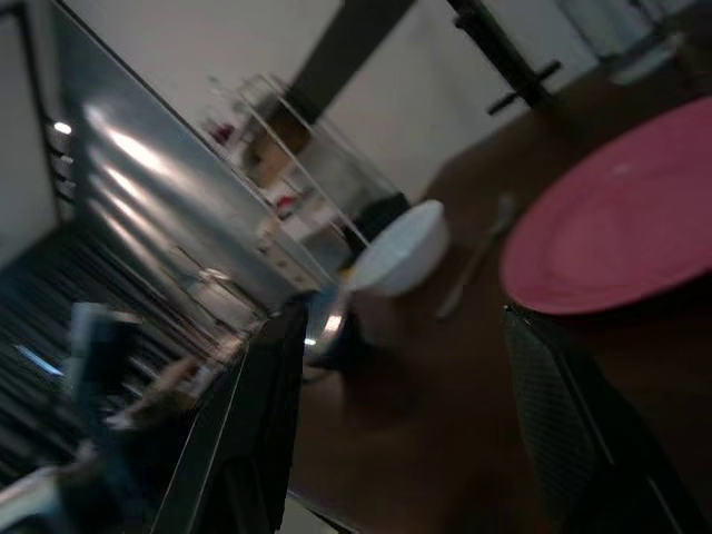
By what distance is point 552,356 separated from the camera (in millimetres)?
81

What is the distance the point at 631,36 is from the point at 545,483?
1.732ft

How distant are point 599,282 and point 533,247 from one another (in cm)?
8.4

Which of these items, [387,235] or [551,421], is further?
[387,235]

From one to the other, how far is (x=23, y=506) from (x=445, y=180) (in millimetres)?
687

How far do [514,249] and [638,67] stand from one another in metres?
0.277

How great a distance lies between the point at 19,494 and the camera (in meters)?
0.252

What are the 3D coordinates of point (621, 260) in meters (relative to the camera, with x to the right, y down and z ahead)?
(0.160, 0.001, 0.275)

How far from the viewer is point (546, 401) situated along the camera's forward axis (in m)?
0.083

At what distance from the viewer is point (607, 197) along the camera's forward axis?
1.116 ft

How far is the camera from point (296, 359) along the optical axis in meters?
0.093

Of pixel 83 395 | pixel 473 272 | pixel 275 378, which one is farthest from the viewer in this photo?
pixel 473 272

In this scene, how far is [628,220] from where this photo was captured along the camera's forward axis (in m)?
0.301

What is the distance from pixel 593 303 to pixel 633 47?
1.182 ft

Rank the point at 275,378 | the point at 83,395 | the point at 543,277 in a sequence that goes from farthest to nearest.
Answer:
1. the point at 543,277
2. the point at 83,395
3. the point at 275,378

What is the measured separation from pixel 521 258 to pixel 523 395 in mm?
277

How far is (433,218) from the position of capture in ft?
1.862

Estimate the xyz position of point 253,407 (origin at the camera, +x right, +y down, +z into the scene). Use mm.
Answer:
(-16, 23, 71)

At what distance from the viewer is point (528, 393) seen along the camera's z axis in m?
0.092

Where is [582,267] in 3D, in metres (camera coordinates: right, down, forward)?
(0.149, 0.006, 0.301)

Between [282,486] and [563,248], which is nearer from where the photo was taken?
[282,486]

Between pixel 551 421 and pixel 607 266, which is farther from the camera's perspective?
pixel 607 266

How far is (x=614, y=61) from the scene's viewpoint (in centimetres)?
48.7
